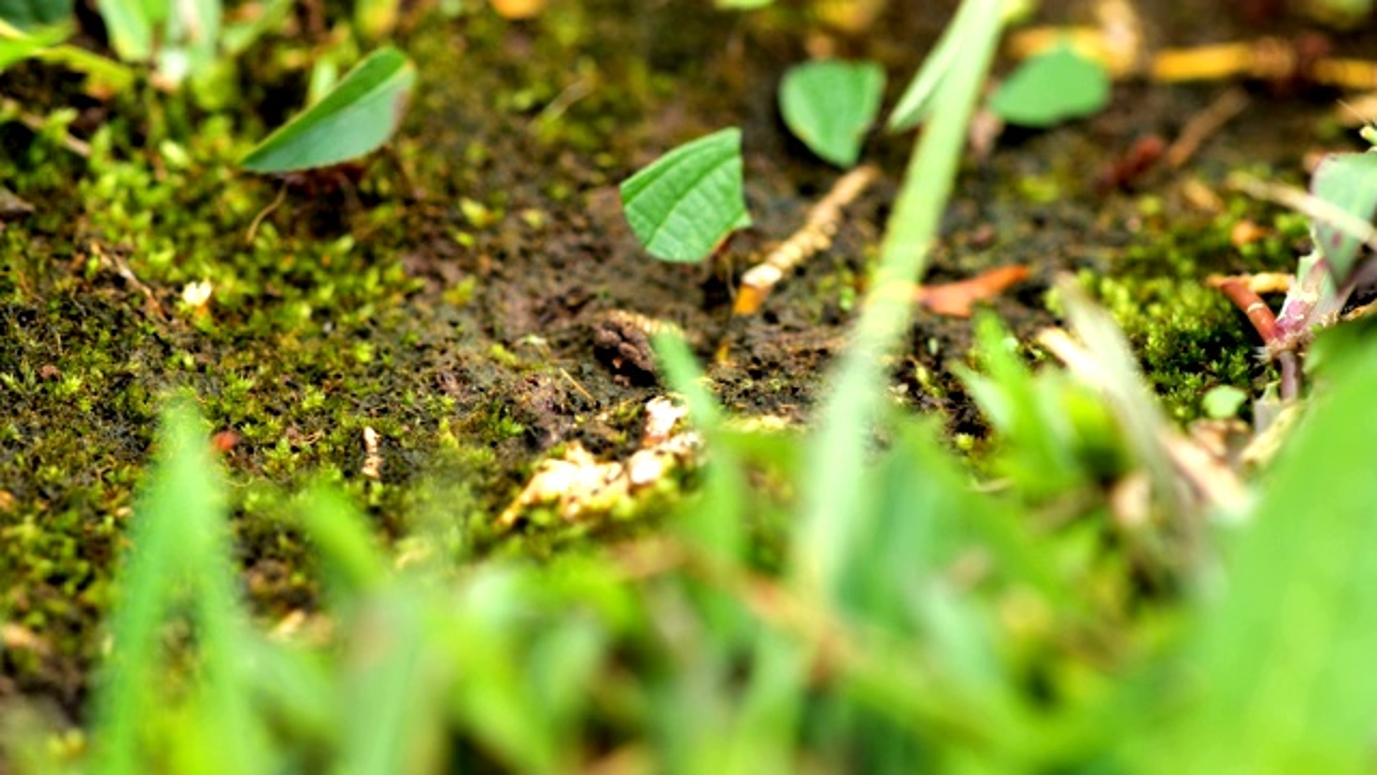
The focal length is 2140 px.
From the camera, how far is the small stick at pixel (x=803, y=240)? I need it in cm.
Roughly 19.6 cm from the viewpoint.
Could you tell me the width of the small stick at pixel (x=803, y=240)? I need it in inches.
It's about 0.1 in across.
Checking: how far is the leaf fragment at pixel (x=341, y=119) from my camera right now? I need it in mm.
It's roughly 183 mm from the lens.
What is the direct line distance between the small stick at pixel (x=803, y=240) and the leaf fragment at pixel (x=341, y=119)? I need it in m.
About 0.043 m.
